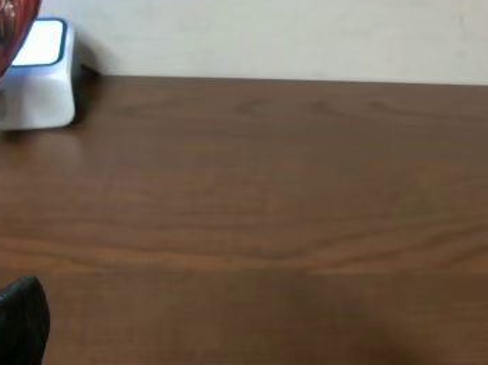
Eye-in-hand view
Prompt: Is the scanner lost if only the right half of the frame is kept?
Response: Yes.

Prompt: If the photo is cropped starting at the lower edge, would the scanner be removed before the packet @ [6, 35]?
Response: Yes.

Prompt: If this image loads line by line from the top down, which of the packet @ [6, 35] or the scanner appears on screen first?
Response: The packet.

